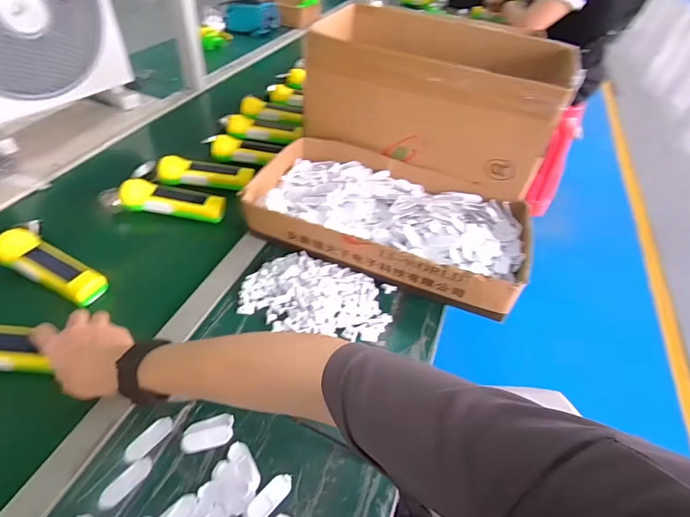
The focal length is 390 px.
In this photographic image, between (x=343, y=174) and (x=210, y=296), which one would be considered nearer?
(x=210, y=296)

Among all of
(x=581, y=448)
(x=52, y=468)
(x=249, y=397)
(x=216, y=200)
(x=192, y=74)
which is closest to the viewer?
(x=581, y=448)

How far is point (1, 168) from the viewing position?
0.696 m

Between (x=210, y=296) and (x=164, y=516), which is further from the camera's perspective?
(x=210, y=296)

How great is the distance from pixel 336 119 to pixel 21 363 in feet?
1.885

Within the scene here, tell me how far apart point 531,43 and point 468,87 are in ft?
0.731

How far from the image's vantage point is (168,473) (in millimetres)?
392

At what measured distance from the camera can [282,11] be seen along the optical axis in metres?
1.480

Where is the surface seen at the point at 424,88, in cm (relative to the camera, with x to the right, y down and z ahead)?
(11.9, -25.6, 59.5)

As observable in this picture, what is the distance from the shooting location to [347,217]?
0.640m

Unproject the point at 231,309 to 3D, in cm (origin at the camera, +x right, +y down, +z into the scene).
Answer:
(-15.6, 7.1, 53.7)

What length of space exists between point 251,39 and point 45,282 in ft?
4.111

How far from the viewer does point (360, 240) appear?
0.553 metres

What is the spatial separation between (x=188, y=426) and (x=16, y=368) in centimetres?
22.0

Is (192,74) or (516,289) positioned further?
(192,74)

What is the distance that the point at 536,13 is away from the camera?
1.461 m

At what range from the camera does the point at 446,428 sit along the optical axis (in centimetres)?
21.6

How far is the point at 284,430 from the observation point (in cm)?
43.7

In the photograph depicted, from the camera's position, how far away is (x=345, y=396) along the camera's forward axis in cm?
27.0

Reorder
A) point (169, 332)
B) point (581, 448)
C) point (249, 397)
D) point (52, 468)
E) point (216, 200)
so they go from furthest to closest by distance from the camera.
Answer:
point (216, 200), point (169, 332), point (52, 468), point (249, 397), point (581, 448)

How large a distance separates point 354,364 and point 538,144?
487mm

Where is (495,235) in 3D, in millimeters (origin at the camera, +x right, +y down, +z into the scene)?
(236, -37, 623)

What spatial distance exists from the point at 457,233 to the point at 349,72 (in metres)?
0.302
